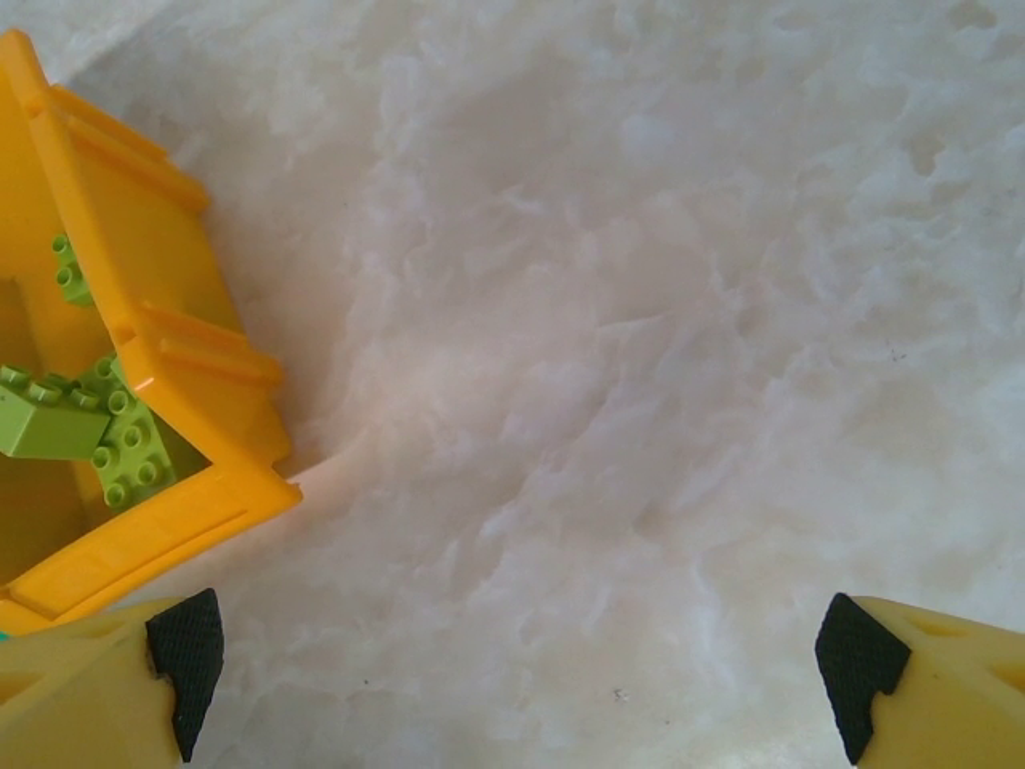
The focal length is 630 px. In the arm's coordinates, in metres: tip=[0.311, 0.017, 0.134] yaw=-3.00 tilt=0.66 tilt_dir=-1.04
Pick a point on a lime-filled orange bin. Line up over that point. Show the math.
Lime-filled orange bin: pixel (84, 180)
Where the gripper would land: (621, 549)
Offset right in the image ≈ -0.155 m
Offset up in the image ≈ 0.119 m
Image right, in the arm's axes = (cos(yaw), sin(yaw)) = (cos(-3.00), sin(-3.00)) = (-0.990, -0.141)
Image up, in the arm's axes = (-sin(yaw), cos(yaw)) = (0.141, -0.990)
Move = offset right × image right + offset up × image up = -0.155 × (-0.990, -0.141) + 0.119 × (0.141, -0.990) = (0.170, -0.096) m
Target = tip + move = (0.311, 0.017) + (0.170, -0.096) = (0.481, -0.079) m
Length of the move = √(0.170² + (-0.096)²) = 0.195 m
Lined up already (within 0.02 m)? 0.195 ≥ 0.02, so no
